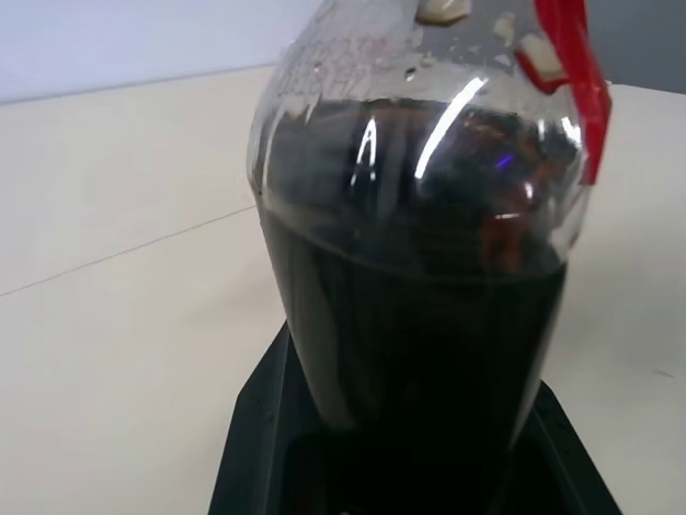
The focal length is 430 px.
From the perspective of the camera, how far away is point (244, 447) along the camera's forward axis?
5.9 cm

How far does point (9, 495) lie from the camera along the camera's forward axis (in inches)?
5.25

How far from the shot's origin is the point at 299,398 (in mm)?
65

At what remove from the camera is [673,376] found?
0.180 metres

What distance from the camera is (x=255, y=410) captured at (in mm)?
63

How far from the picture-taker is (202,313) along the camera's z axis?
20.3cm

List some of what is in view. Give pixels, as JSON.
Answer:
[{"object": "drink", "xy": [413, 322]}, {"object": "red label strip", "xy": [572, 59]}]

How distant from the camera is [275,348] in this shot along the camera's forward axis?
0.254 feet

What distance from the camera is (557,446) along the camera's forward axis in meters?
0.064
